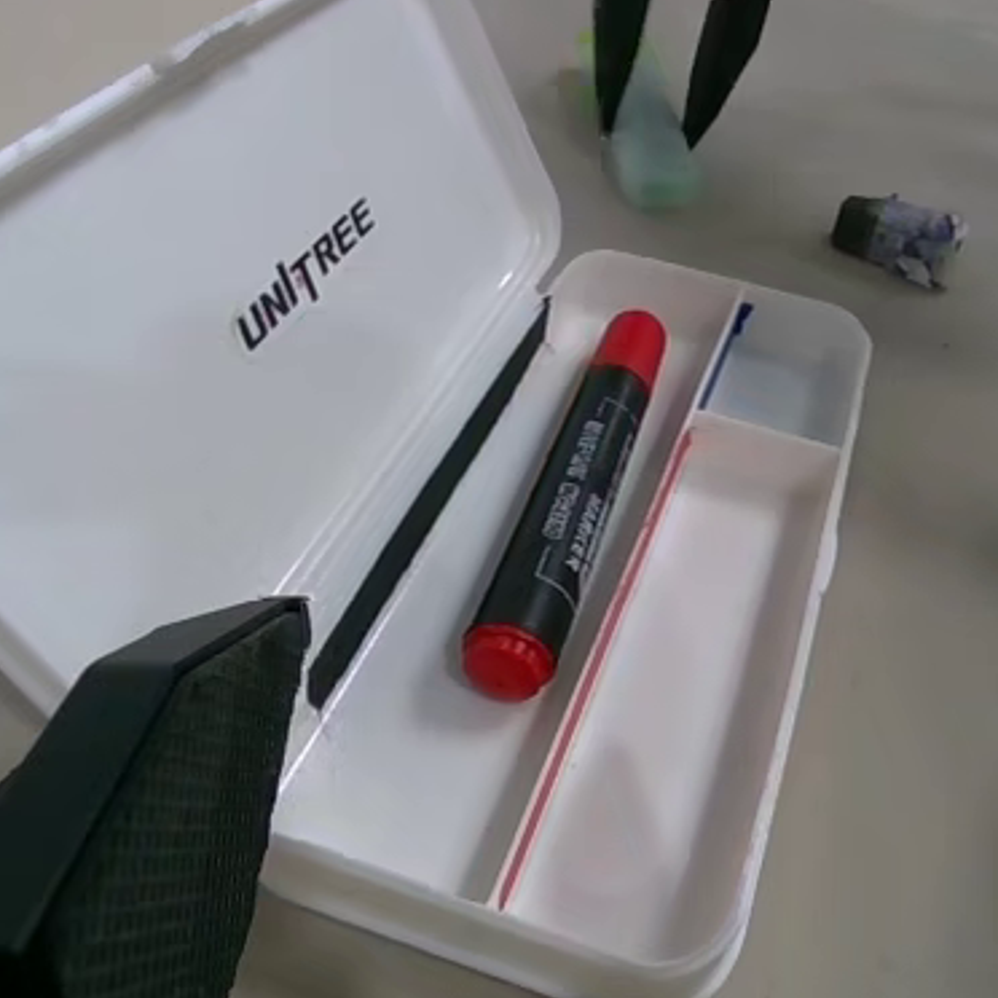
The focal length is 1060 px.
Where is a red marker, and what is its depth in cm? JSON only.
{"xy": [527, 613], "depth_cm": 20.1}
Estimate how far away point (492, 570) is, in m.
0.23
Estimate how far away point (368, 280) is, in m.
0.23
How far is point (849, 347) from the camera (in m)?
0.28
